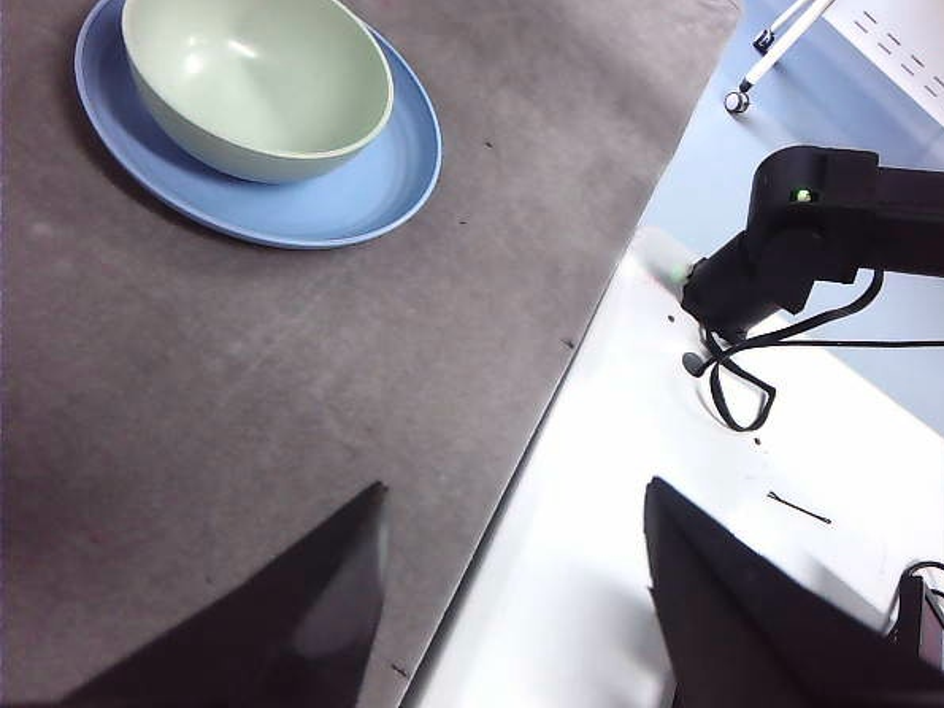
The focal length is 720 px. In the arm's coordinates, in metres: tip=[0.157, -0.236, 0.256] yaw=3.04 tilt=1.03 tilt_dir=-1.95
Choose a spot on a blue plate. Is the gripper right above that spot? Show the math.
Blue plate: pixel (354, 203)
Spot straight below the gripper: (283, 699)
Offset right in the picture ≈ -0.010 m (measured in the arm's xy plane; from this camera angle, the point appears right of the landing spot)
Offset up in the picture ≈ 0.267 m
Picture right, in the arm's axes = (cos(yaw), sin(yaw)) = (cos(3.04), sin(3.04)) = (-0.995, 0.101)
Picture up, in the arm's axes = (-sin(yaw), cos(yaw)) = (-0.101, -0.995)
Move = offset right · picture right + offset up · picture up = -0.010 · (-0.995, 0.101) + 0.267 · (-0.101, -0.995) = (-0.017, -0.267) m
Goal = tip + move = (0.157, -0.236) + (-0.017, -0.267) = (0.140, -0.503) m
Distance to move = √((-0.017)² + (-0.267)²) = 0.268 m
Lined up (within 0.02 m)? 0.268 ≥ 0.02, so no
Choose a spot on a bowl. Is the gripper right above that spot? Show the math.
Bowl: pixel (256, 69)
Spot straight below the gripper: (283, 699)
Offset right in the picture ≈ -0.083 m
Offset up in the picture ≈ 0.341 m
Picture right, in the arm's axes = (cos(yaw), sin(yaw)) = (cos(3.04), sin(3.04)) = (-0.995, 0.101)
Picture up, in the arm's axes = (-sin(yaw), cos(yaw)) = (-0.101, -0.995)
Move = offset right · picture right + offset up · picture up = -0.083 · (-0.995, 0.101) + 0.341 · (-0.101, -0.995) = (0.048, -0.348) m
Goal = tip + move = (0.157, -0.236) + (0.048, -0.348) = (0.205, -0.584) m
Distance to move = √(0.048² + (-0.348)²) = 0.351 m
Lined up (within 0.02 m)? 0.351 ≥ 0.02, so no
